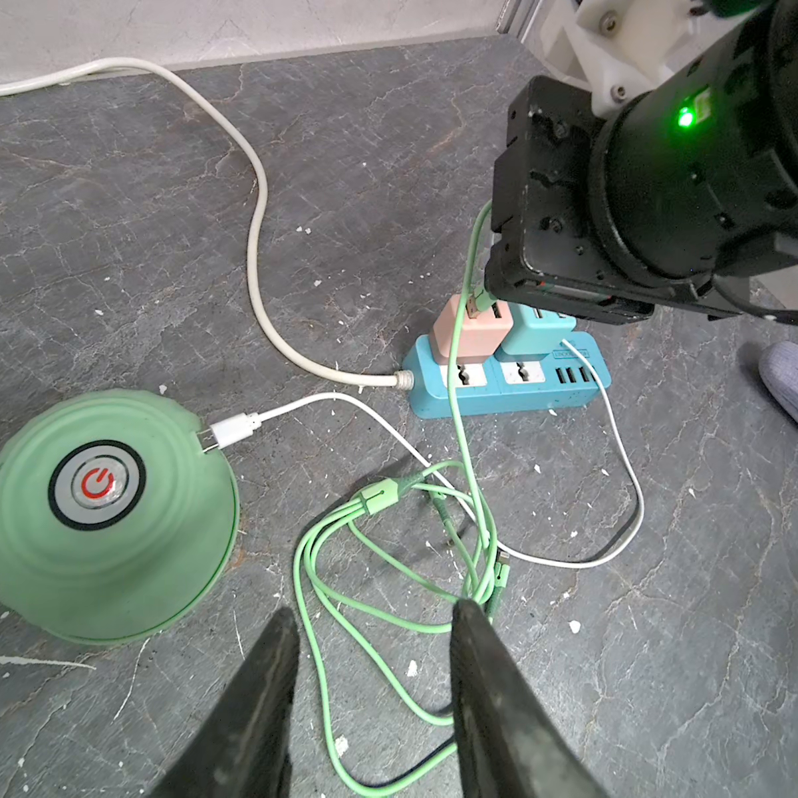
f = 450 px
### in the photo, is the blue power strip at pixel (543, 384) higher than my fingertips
Yes.

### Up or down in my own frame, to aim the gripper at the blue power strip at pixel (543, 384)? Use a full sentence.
To aim directly at the blue power strip at pixel (543, 384), the end effector must shift, in its own frame, down.

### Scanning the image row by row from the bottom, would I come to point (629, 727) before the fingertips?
Yes.

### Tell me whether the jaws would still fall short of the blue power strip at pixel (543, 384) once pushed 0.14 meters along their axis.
Yes.

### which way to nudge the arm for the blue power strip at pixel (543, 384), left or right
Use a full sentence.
With respect to the fingers, the blue power strip at pixel (543, 384) is located on the right.

